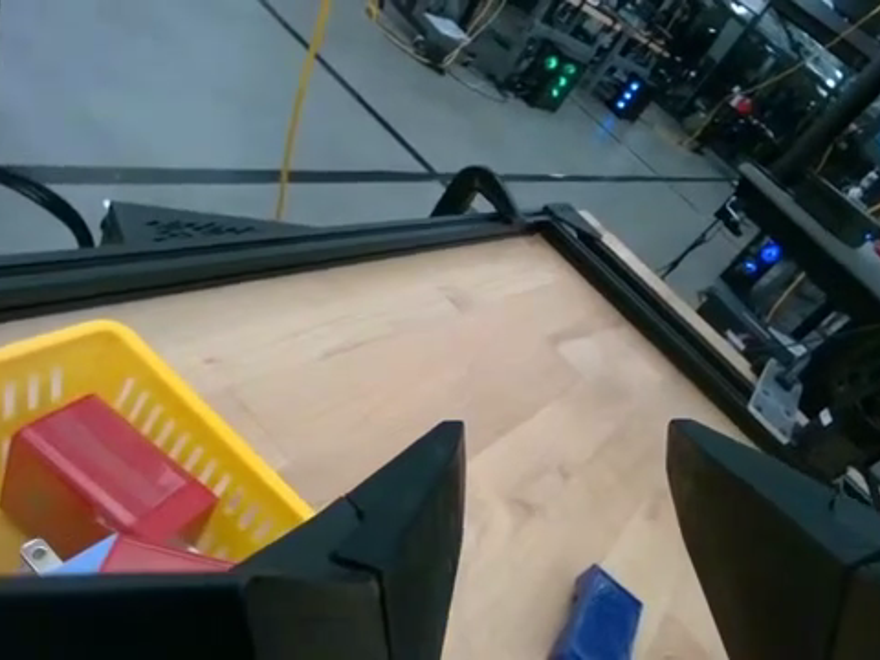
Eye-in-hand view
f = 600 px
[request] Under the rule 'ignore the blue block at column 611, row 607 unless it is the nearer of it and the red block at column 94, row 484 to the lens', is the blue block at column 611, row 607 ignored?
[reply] Yes
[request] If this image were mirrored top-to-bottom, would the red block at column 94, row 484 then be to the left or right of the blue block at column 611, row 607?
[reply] Left
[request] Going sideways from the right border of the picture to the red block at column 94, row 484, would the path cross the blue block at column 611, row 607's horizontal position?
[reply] Yes
